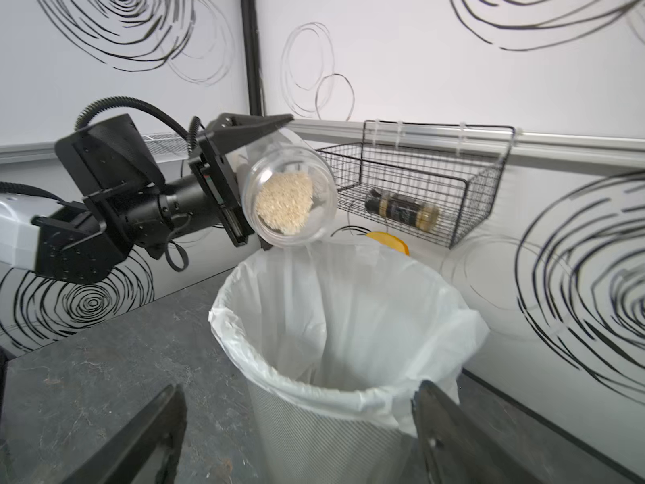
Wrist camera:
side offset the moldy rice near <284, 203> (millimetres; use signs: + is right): -15
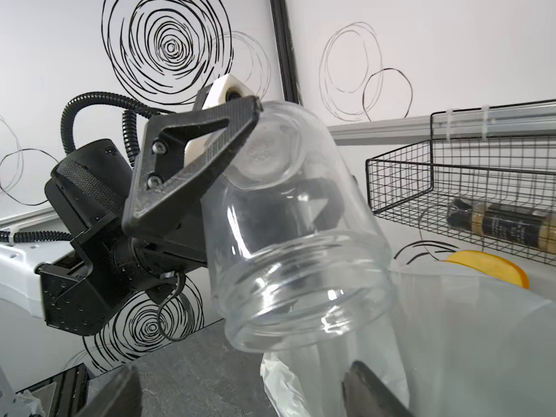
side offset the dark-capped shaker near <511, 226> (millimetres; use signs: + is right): 285
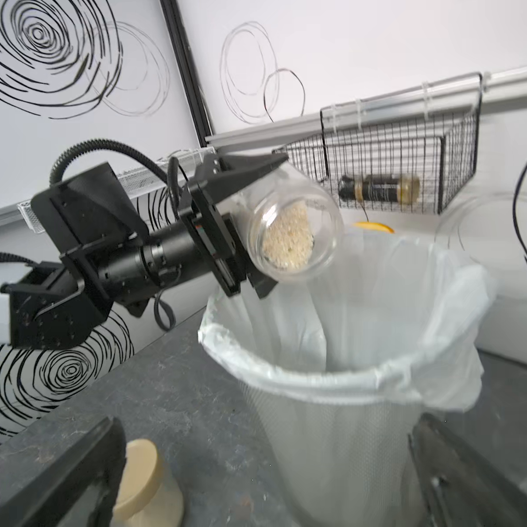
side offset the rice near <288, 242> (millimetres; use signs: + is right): 13
